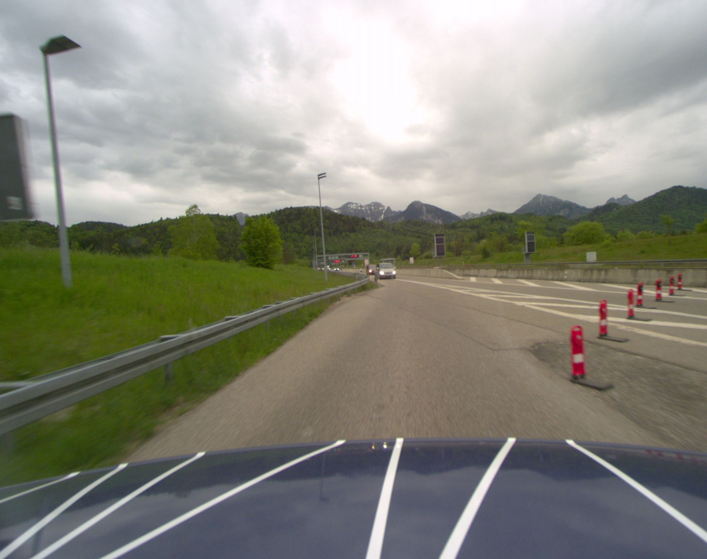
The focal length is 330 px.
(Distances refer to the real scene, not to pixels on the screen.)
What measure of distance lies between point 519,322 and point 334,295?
327 inches

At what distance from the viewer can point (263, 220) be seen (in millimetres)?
35994

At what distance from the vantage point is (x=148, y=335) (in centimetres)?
745

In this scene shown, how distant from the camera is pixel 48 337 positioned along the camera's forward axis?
645 cm

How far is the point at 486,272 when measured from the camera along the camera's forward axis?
31.9 meters

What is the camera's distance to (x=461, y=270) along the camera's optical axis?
1490 inches

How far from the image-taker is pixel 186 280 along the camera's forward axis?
1594 centimetres

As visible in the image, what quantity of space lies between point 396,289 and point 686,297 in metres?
14.4

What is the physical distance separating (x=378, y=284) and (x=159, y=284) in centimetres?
1741

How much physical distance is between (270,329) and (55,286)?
4683 millimetres

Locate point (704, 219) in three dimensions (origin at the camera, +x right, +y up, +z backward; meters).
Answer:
(49.94, 8.44, -40.07)

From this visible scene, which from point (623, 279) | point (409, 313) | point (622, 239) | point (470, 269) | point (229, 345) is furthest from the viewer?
point (622, 239)

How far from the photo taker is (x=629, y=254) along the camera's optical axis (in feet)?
124

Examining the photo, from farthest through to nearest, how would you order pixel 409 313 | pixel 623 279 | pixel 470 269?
pixel 470 269
pixel 623 279
pixel 409 313

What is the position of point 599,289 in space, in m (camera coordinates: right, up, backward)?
(12.45, -0.51, -15.11)

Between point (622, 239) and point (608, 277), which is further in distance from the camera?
point (622, 239)

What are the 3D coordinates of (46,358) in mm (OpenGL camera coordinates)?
(-4399, -1138, -5595)

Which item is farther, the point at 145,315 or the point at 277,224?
the point at 277,224

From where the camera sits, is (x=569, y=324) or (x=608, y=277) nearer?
(x=569, y=324)

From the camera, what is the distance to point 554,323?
780cm

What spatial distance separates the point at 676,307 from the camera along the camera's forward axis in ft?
28.7

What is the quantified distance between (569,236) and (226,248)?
61547 mm

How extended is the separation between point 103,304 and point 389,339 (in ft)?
22.3
